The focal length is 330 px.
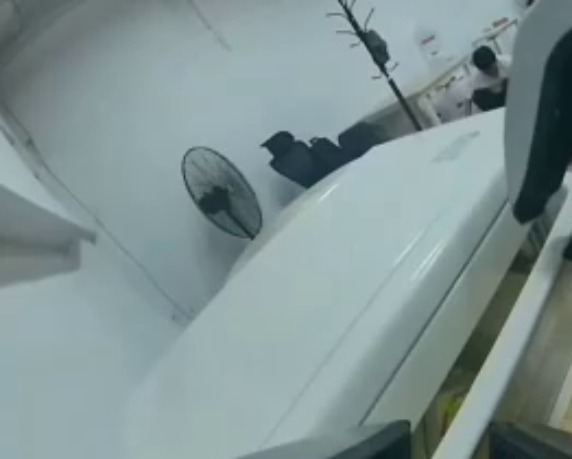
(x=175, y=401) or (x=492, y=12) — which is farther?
(x=492, y=12)

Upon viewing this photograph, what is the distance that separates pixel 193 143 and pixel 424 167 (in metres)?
2.884

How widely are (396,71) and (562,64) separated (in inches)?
160.65

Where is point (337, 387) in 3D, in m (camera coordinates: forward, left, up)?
(0.119, -0.016, -0.060)

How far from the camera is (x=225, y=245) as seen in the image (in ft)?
9.652

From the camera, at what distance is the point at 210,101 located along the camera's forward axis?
296.9 cm

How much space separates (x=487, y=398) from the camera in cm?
9.0

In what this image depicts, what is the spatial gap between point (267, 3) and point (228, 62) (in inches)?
30.63

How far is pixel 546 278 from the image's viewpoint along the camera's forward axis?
110 millimetres

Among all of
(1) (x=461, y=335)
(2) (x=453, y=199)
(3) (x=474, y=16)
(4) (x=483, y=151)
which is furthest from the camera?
(3) (x=474, y=16)

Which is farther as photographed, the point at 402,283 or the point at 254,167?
the point at 254,167

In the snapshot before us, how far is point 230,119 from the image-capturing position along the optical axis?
3.012m

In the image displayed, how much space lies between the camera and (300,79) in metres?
3.224

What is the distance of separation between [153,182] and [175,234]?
0.437 m

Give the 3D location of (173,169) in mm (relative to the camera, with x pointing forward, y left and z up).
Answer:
(2853, 909, 475)

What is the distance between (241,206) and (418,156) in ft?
8.457

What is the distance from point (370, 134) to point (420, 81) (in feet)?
3.338

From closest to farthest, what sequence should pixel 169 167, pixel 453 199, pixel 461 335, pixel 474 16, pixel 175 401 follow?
pixel 461 335, pixel 453 199, pixel 175 401, pixel 169 167, pixel 474 16

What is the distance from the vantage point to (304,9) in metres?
3.267

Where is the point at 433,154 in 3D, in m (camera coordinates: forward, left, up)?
(0.254, -0.117, 0.066)

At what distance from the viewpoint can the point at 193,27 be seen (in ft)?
9.625

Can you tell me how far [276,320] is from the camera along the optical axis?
0.206 meters

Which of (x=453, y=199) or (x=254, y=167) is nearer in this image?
(x=453, y=199)
